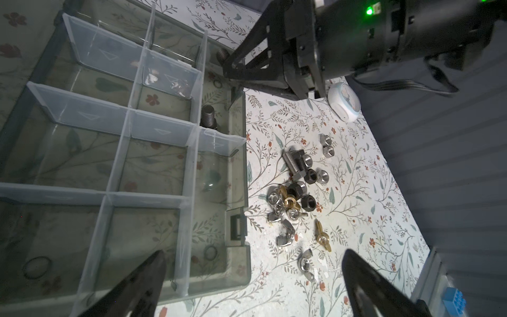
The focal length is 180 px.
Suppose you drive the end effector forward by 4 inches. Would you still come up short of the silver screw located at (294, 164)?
yes
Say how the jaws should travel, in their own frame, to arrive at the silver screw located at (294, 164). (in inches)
right 3.0 inches / down 2.5 inches / forward 8.6 inches
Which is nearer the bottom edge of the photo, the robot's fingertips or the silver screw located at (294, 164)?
the robot's fingertips
